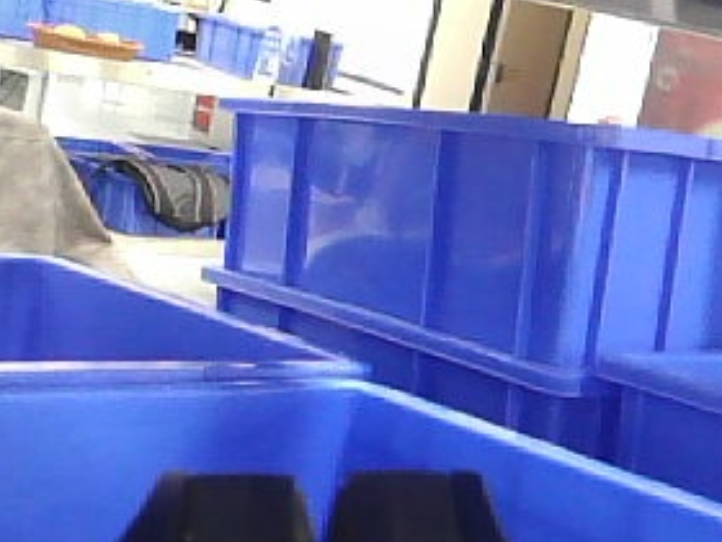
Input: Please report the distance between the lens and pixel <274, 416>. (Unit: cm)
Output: 63.1
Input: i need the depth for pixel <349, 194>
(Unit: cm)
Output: 94.3
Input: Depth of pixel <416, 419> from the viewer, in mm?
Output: 626
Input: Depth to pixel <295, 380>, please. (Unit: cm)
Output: 65.0
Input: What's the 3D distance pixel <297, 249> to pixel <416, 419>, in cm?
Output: 38.0
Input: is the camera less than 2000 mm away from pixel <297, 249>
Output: yes
